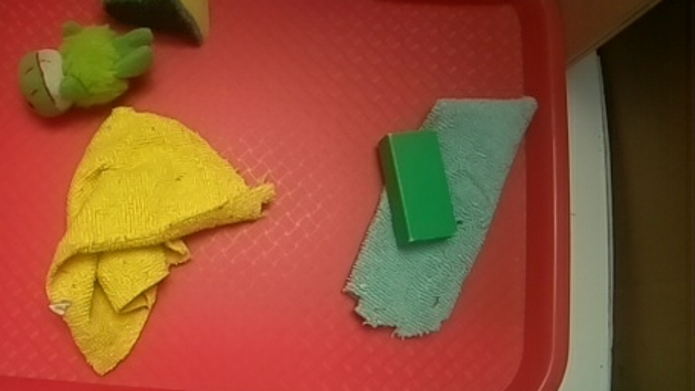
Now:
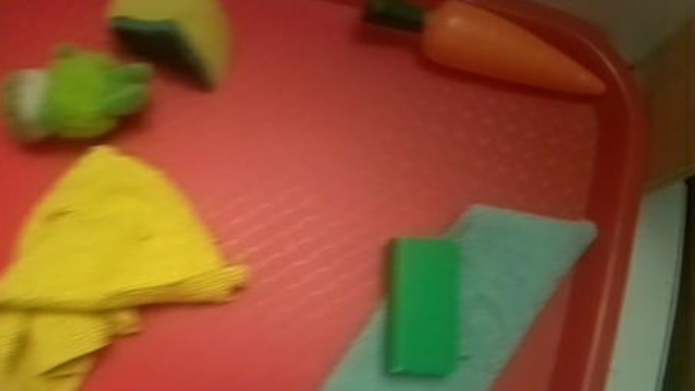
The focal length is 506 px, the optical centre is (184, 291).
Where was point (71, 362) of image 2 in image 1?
[141, 295]
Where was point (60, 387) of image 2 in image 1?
[133, 321]
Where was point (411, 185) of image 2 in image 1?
[385, 94]
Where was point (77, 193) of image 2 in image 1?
[112, 149]
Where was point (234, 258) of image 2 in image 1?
[256, 181]
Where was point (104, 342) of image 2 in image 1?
[165, 273]
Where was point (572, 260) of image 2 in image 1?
[523, 129]
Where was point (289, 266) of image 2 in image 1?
[301, 179]
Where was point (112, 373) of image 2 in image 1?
[173, 301]
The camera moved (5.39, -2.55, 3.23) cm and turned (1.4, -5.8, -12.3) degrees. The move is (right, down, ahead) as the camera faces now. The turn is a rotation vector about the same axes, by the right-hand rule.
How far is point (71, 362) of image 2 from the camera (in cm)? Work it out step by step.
Match in image 1: (141, 295)
Lens distortion: small
With the camera's turn undone = (141, 295) rotated by (-1.4, 5.8, 12.3) degrees = (191, 303)
Disparity in x = 191 - 71 = 120 px
Pixels from centre = 191 - 184 = 7 px
Depth = (focal length · move right - pixels from centre · move ahead) / disparity = (506 · 5.39 - 7 · 3.23) / 120 = (2727.34 - 22.61) / 120 = 2704.73 / 120 = 22.5 cm
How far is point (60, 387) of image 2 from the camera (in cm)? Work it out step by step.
Match in image 1: (133, 321)
Lens distortion: small
With the camera's turn undone = (133, 321) rotated by (-1.4, 5.8, 12.3) degrees = (177, 327)
Disparity in x = 177 - 60 = 117 px
Pixels from centre = 177 - 184 = -7 px
Depth = (focal length · move right - pixels from centre · move ahead) / disparity = (506 · 5.39 - (-7) · 3.23) / 117 = (2727.34 - (-22.61)) / 117 = 2749.95 / 117 = 23.5 cm
